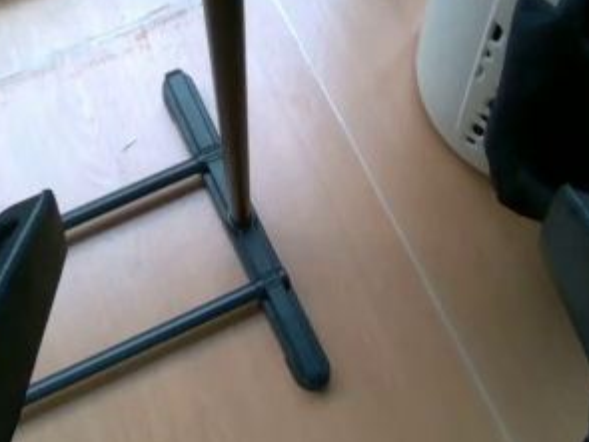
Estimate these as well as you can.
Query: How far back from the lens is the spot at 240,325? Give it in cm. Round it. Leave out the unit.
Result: 65
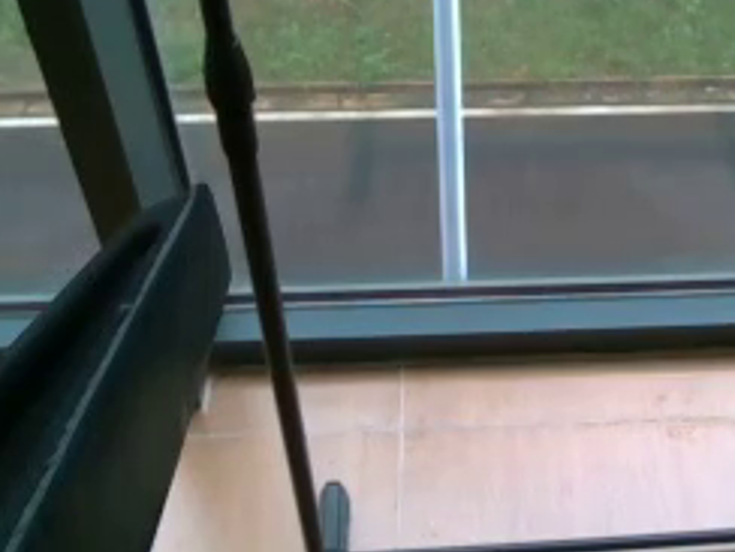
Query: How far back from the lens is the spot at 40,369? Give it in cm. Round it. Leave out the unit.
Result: 15
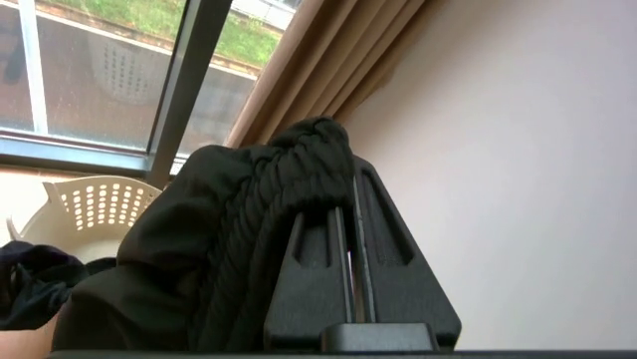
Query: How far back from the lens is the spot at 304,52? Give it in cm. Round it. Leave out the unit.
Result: 83
